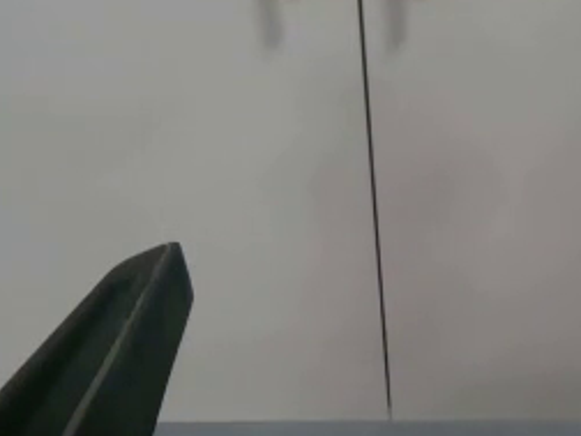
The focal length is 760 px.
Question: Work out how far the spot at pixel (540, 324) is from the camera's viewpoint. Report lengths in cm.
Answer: 65.8 cm or so.

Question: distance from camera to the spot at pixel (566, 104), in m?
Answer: 0.522 m from the camera.

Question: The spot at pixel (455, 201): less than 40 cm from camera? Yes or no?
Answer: no

